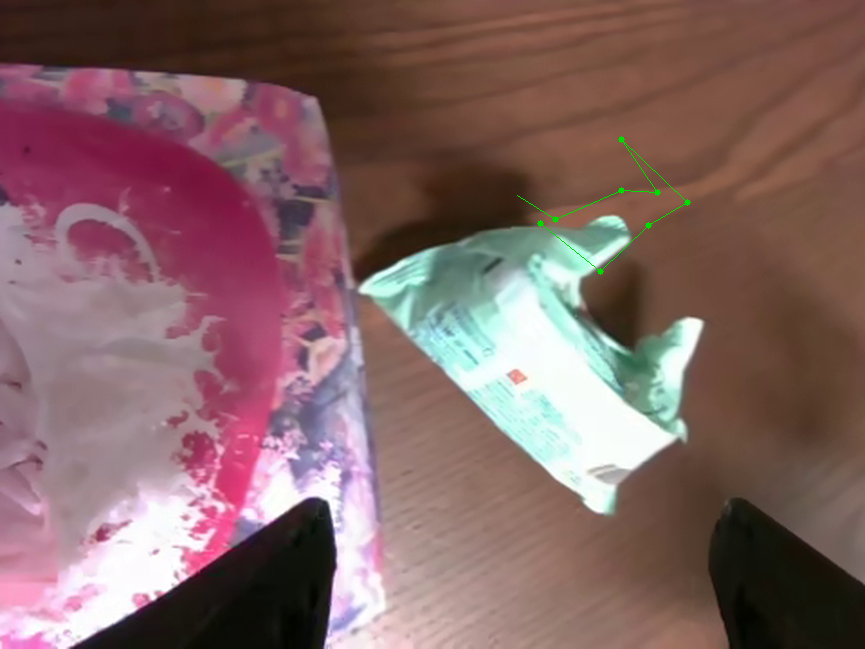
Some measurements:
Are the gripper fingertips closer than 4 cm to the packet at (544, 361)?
no
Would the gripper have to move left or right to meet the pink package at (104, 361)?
left
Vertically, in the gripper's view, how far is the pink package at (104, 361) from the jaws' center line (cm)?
2.2 cm up
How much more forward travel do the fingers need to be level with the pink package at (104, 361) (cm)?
1.8 cm
